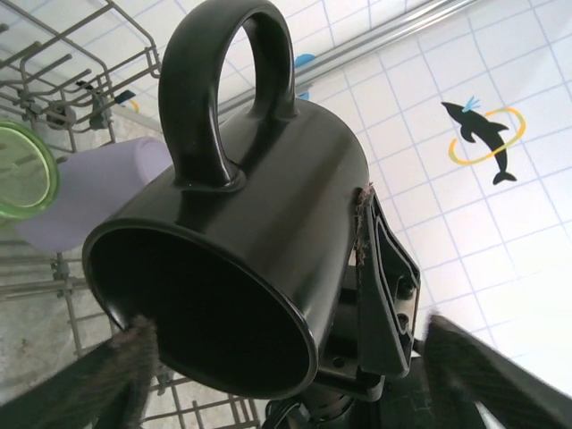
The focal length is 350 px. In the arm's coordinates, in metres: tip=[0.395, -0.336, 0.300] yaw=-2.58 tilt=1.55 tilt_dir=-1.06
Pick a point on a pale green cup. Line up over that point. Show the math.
Pale green cup: at (22, 170)
Where the gripper would land: (289, 336)
Offset right in the picture ≈ -0.063 m
Offset up in the picture ≈ 0.146 m
Picture right, in the arm's axes = (cos(yaw), sin(yaw)) = (cos(-2.58), sin(-2.58)) = (-0.846, -0.533)
Picture up, in the arm's axes = (-sin(yaw), cos(yaw)) = (0.533, -0.846)
Move = offset right · picture right + offset up · picture up = -0.063 · (-0.846, -0.533) + 0.146 · (0.533, -0.846) = (0.131, -0.090) m
New position = tip + move = (0.395, -0.336) + (0.131, -0.090) = (0.526, -0.426) m
Distance to move = √(0.131² + (-0.090)²) = 0.159 m
Already lined up (within 0.02 m)? 0.159 ≥ 0.02, so no
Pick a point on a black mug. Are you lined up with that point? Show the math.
Black mug: at (268, 205)
Where the gripper would land: (289, 336)
Offset right in the picture ≈ -0.029 m
Offset up in the picture ≈ 0.020 m
Picture right, in the arm's axes = (cos(yaw), sin(yaw)) = (cos(-2.58), sin(-2.58)) = (-0.846, -0.533)
Picture up, in the arm's axes = (-sin(yaw), cos(yaw)) = (0.533, -0.846)
Move = offset right · picture right + offset up · picture up = -0.029 · (-0.846, -0.533) + 0.020 · (0.533, -0.846) = (0.035, -0.001) m
New position = tip + move = (0.395, -0.336) + (0.035, -0.001) = (0.430, -0.337) m
Distance to move = √(0.035² + (-0.001)²) = 0.035 m
Lined up (within 0.02 m)? 0.035 ≥ 0.02, so no
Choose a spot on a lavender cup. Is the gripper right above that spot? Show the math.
Lavender cup: at (98, 191)
Where the gripper would land: (289, 336)
Offset right in the picture ≈ -0.022 m
Offset up in the picture ≈ 0.181 m
Picture right, in the arm's axes = (cos(yaw), sin(yaw)) = (cos(-2.58), sin(-2.58)) = (-0.846, -0.533)
Picture up, in the arm's axes = (-sin(yaw), cos(yaw)) = (0.533, -0.846)
Move = offset right · picture right + offset up · picture up = -0.022 · (-0.846, -0.533) + 0.181 · (0.533, -0.846) = (0.115, -0.141) m
New position = tip + move = (0.395, -0.336) + (0.115, -0.141) = (0.510, -0.477) m
Distance to move = √(0.115² + (-0.141)²) = 0.182 m
Lined up (within 0.02 m)? 0.182 ≥ 0.02, so no
